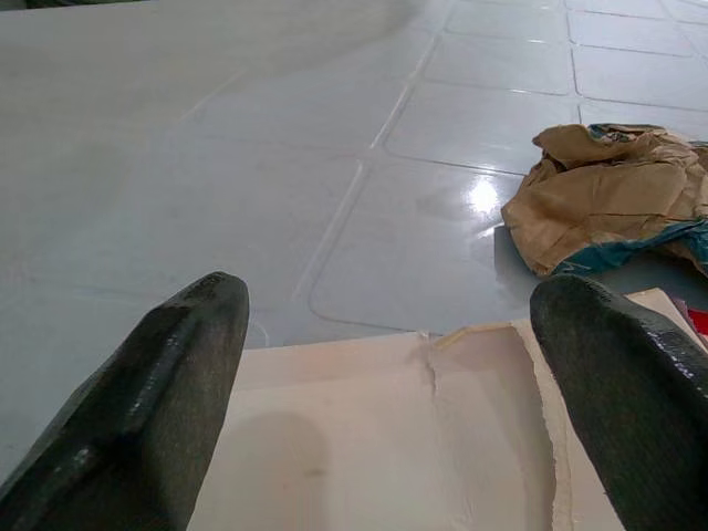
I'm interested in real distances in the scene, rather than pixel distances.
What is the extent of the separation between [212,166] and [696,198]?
0.627 feet

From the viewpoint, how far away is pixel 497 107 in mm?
266

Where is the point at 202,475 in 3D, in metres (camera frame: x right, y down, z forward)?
(-0.026, 0.036, 0.076)

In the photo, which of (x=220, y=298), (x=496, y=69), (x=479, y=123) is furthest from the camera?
(x=496, y=69)

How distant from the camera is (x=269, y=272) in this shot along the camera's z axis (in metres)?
0.160

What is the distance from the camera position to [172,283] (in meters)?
0.155

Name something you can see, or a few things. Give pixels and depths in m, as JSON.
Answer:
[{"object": "flat pale card", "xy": [409, 444], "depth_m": 0.113}]

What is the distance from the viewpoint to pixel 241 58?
29.7 cm

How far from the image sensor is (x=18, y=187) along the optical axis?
18.7 cm

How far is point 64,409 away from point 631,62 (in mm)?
402

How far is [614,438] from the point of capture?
0.073 meters

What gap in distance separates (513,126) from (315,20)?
19.9cm

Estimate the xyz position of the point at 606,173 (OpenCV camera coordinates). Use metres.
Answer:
(0.097, -0.034, 0.170)

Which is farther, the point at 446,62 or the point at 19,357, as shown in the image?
the point at 446,62

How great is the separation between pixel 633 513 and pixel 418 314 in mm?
84

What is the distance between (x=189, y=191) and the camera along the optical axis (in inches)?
7.53

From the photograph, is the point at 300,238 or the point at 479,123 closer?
the point at 300,238

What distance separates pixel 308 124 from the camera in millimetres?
238
